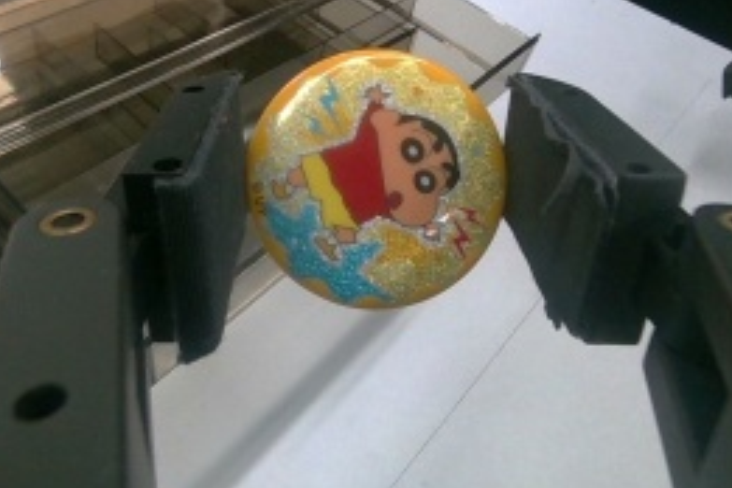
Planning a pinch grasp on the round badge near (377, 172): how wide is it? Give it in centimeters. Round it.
Approximately 4cm.

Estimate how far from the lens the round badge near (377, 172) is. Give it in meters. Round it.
0.09m or so.

